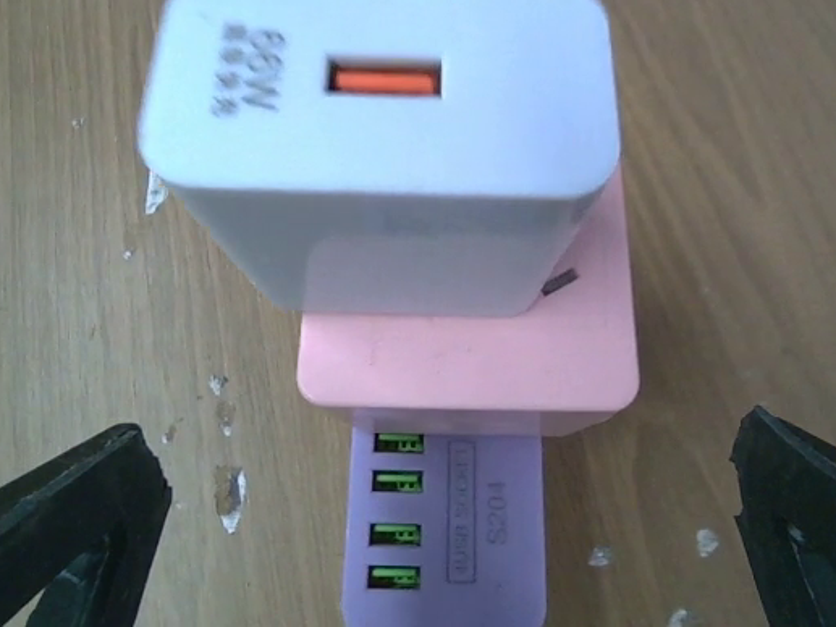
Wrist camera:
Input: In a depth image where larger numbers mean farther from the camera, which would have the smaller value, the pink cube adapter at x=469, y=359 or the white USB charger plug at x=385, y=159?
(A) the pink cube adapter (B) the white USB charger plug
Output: B
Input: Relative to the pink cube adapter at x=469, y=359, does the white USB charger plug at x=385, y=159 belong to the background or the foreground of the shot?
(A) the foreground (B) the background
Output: A
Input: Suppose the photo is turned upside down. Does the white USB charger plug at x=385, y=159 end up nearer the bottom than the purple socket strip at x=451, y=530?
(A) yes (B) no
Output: A
